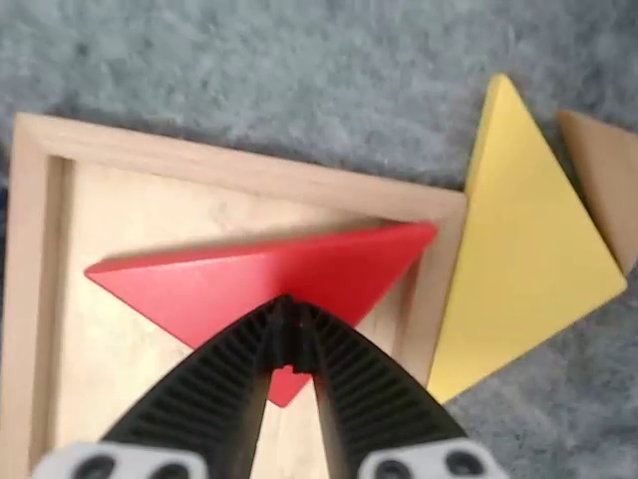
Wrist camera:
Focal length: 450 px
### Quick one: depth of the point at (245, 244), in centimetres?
The depth is 12.8cm.

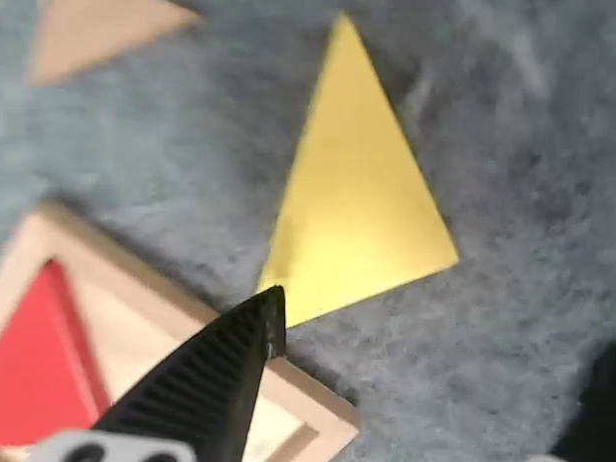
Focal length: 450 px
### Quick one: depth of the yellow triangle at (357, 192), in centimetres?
The depth is 12.8cm.

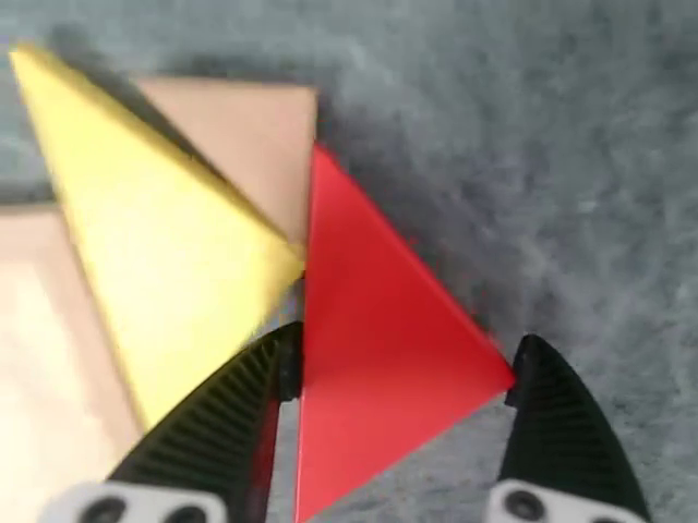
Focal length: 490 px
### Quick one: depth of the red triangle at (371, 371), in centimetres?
The depth is 11.5cm.

